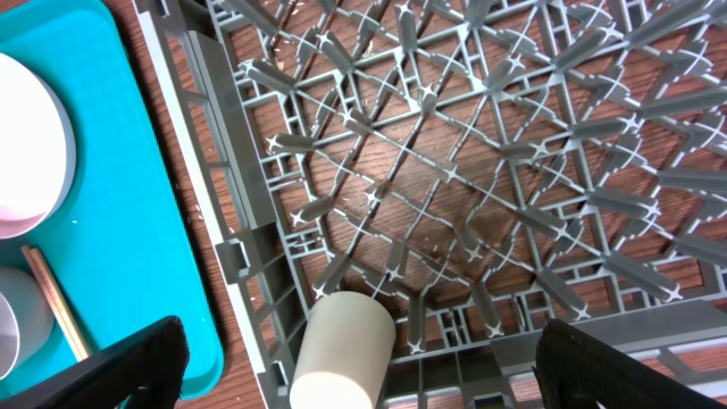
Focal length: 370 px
The range from the camera to the surface at (48, 327) is 0.390 meters.
The estimated depth of the surface at (495, 49) from the camera is 0.293 meters.
As for the surface at (220, 383) and the surface at (586, 241), the farther away is the surface at (220, 383).
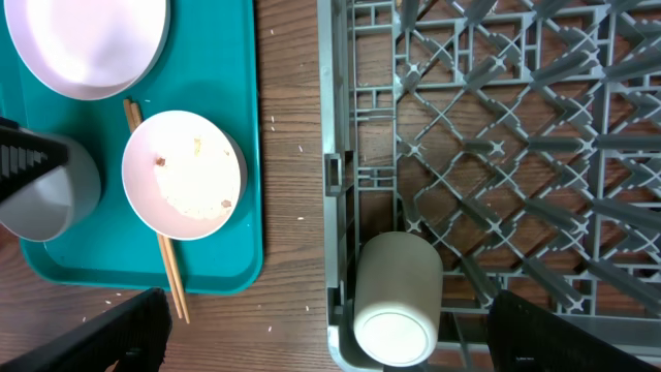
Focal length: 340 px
The range from the camera to the surface at (511, 204) is 0.299 meters.
The estimated depth of the surface at (69, 324) from the camera is 0.421 meters.
As for the surface at (513, 244) and the surface at (207, 301), the farther away is the surface at (207, 301).
